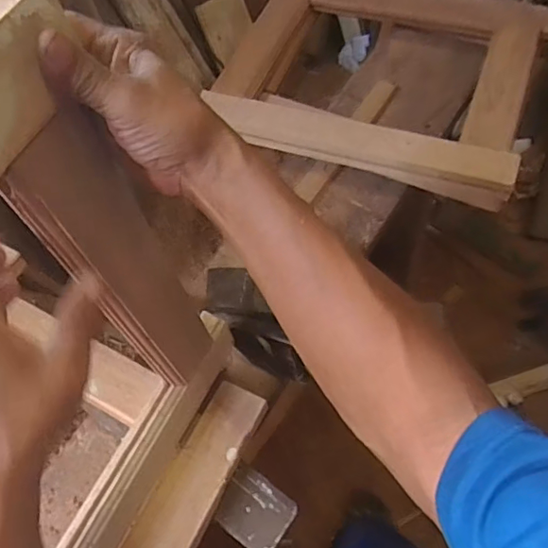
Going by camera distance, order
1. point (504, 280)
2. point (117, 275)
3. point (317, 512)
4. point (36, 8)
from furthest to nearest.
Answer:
point (504, 280) → point (317, 512) → point (117, 275) → point (36, 8)

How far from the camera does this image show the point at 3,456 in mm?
277

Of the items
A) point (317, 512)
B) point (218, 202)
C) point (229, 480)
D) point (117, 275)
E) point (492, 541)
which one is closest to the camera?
point (492, 541)

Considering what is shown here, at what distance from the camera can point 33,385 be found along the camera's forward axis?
0.288 metres

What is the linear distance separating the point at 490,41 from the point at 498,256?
29.64 inches

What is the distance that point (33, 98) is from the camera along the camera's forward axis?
310 millimetres

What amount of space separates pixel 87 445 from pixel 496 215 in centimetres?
123.2

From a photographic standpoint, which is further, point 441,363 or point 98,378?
point 98,378

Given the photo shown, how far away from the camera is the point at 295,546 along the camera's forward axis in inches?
48.21

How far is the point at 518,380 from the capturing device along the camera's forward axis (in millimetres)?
1408

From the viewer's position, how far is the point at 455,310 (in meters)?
1.528

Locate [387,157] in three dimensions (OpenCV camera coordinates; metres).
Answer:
(0.164, -0.168, 0.816)

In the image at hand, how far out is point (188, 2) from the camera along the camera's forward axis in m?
1.505

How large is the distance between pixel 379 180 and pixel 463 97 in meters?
0.196

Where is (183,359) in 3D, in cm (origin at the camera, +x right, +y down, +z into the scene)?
(-9.6, 9.1, 57.9)

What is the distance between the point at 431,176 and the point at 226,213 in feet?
1.708

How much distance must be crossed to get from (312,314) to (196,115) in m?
0.138

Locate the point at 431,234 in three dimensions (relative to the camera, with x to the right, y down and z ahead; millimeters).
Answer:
(461, -113, 1648)

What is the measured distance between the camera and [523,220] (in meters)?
1.506

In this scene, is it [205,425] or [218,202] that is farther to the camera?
[205,425]

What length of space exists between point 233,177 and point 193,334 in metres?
0.285

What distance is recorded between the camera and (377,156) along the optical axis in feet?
2.696

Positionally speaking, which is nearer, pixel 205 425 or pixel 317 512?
pixel 205 425
